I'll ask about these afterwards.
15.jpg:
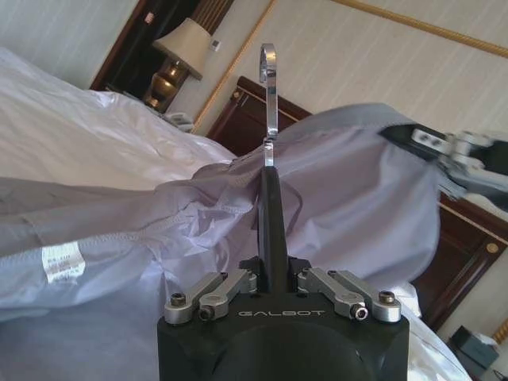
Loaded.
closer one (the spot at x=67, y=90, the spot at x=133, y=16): The spot at x=67, y=90.
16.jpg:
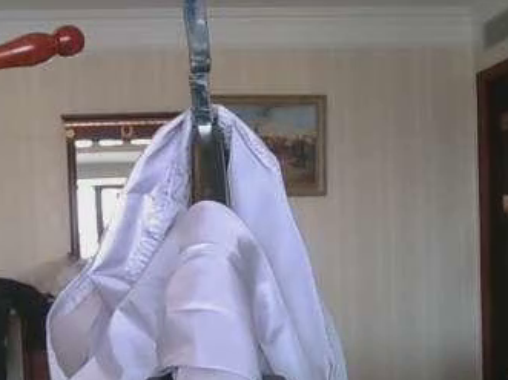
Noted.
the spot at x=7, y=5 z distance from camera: 3.39m.
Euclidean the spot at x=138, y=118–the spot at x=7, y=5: 0.98m.
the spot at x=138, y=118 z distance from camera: 3.55m.
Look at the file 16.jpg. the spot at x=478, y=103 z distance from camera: 4.00m.
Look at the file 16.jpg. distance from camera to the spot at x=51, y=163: 3.49m.
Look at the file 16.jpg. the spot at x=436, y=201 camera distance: 3.93m.
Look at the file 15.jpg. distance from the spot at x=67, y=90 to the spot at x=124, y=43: 2.43m.
